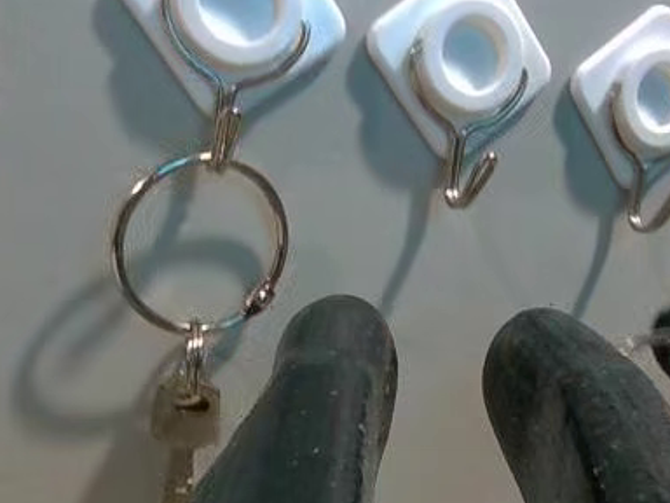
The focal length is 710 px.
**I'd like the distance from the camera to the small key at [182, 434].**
161 mm.

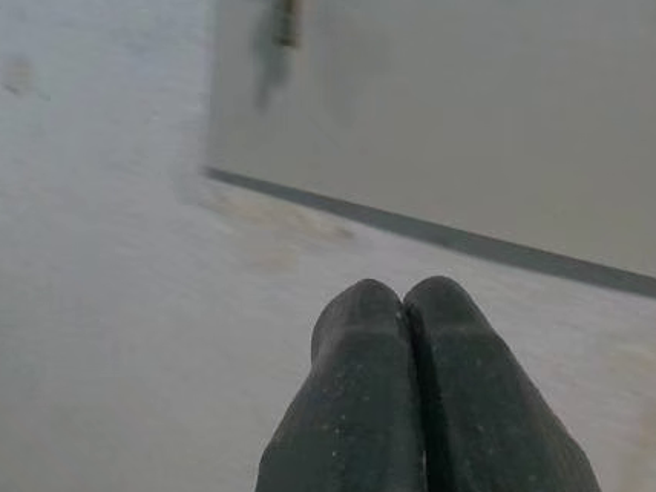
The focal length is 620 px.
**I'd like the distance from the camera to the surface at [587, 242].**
292 mm.

